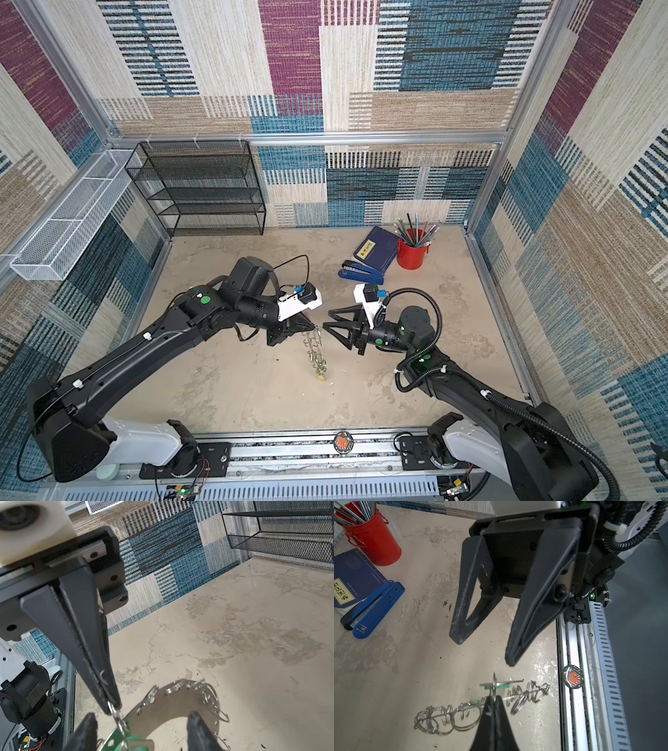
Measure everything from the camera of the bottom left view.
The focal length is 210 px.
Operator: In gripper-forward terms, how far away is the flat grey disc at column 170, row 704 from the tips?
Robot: ~35mm
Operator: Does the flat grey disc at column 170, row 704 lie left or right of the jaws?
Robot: right
